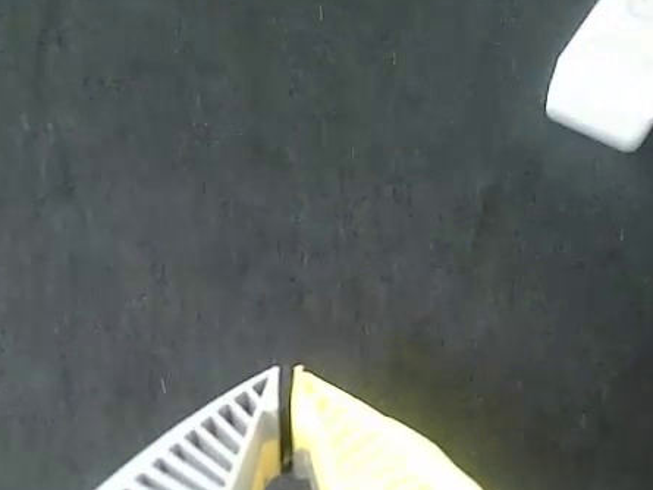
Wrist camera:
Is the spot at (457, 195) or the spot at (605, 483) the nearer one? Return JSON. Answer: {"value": "spot at (605, 483)"}
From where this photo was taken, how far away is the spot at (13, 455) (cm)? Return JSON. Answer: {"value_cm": 15.7}
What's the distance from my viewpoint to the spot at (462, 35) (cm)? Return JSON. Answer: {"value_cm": 21.3}
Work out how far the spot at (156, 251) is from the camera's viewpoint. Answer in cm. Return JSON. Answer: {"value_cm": 18.0}
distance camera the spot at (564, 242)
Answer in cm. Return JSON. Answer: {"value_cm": 18.0}
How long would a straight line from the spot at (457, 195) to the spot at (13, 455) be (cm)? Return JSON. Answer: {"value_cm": 13.1}
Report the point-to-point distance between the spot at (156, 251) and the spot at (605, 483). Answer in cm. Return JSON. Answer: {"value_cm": 12.6}
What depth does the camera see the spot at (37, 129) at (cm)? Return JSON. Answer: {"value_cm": 19.9}
